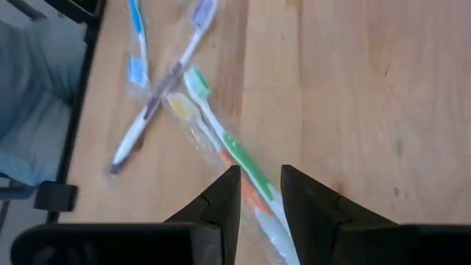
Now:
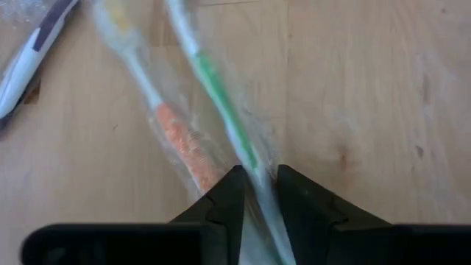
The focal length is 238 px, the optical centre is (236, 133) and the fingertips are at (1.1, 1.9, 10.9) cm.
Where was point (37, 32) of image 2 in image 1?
[146, 108]
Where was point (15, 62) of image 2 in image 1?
[133, 127]
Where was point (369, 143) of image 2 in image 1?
[359, 185]
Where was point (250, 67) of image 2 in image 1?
[277, 131]
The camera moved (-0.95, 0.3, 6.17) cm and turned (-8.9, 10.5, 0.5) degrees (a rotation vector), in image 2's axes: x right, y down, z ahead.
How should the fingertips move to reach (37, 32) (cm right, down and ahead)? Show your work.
In image 1: (146, 108)
Lens distortion: small
Corrected for the turn = (146, 108) rotated by (8.9, -10.5, -0.5) degrees = (87, 66)
Shift in x = 87 - 37 = 50 px
Pixels from centre = 87 - 236 = -149 px
Depth = (focal length * move right - pixels from centre * move ahead) / shift = (238 * (-0.95) - (-149) * 6.17) / 50 = (-226.1 - (-919.33)) / 50 = 693.23 / 50 = 13.9 cm
Right of the camera = (x - centre x) * depth / focal length = (37 - 236) * 13.9 / 238 = -11.6 cm
Down from the camera = (y - centre y) * depth / focal length = (32 - 133) * 13.9 / 238 = -5.9 cm
Offset = (right, down, depth) - fingertips = (-11.6, -5.9, 13.9) - (1.1, 1.9, 10.9) = (-12.7, -7.8, 3.0) cm
Would closing now pinch that exact spot? no
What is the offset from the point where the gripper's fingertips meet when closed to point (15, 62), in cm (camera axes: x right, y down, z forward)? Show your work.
In image 1: (133, 127)
Lens distortion: small
Corrected for the turn = (133, 127) rotated by (8.9, -10.5, -0.5) degrees = (73, 88)
Shift in x = 73 - 15 = 58 px
Pixels from centre = 73 - 236 = -163 px
Depth = (focal length * move right - pixels from centre * move ahead) / shift = (238 * (-0.95) - (-163) * 6.17) / 58 = (-226.1 - (-1005.71)) / 58 = 779.61 / 58 = 13.4 cm
Right of the camera ~ -12.6 cm
Down from the camera ~ -4.0 cm
Offset = (right, down, depth) - fingertips = (-12.6, -4.0, 13.4) - (1.1, 1.9, 10.9) = (-13.7, -5.9, 2.5) cm
Would closing now pinch that exact spot? no
